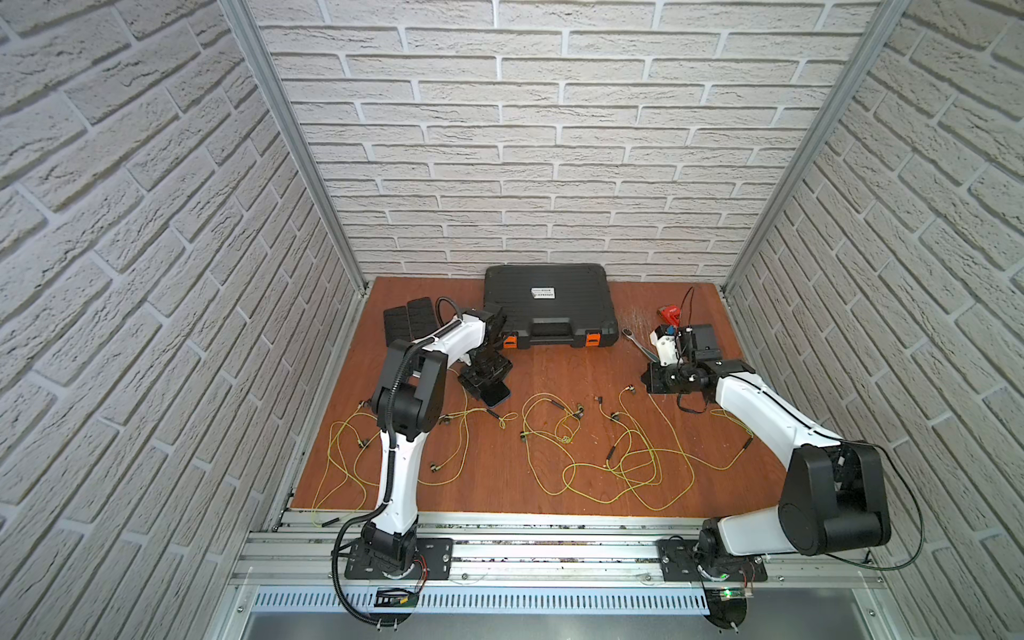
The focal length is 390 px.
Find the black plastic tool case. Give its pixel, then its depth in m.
(567, 300), 1.099 m
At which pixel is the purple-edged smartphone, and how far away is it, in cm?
(397, 328), 111.2 cm
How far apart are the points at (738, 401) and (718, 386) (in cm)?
4.4
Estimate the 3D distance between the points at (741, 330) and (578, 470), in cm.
70.8
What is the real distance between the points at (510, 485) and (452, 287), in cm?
64.3
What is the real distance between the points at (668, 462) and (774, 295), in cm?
55.7
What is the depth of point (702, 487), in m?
0.86
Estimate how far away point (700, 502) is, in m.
0.83
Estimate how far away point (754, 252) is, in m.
1.13
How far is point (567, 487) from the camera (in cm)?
84.5
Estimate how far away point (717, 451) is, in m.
0.91
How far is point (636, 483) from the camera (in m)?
0.85
